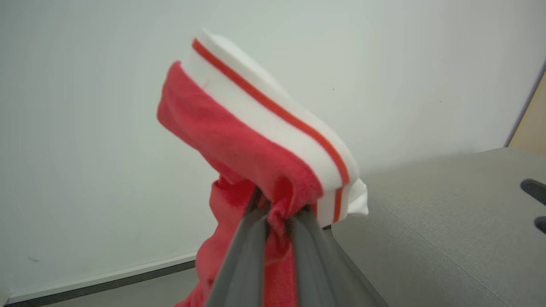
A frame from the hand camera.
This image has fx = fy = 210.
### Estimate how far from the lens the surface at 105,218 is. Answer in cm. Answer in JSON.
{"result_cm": 54.7}

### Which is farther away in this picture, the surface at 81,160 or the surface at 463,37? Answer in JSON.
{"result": "surface at 463,37"}

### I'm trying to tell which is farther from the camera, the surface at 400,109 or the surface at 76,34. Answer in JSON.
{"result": "surface at 400,109"}

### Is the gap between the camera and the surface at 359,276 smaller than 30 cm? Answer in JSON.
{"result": false}

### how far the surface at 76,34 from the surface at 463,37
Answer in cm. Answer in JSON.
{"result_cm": 118.0}

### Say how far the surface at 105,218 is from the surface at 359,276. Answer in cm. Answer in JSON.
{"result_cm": 77.6}

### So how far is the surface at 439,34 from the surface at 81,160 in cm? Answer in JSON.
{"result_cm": 114.4}

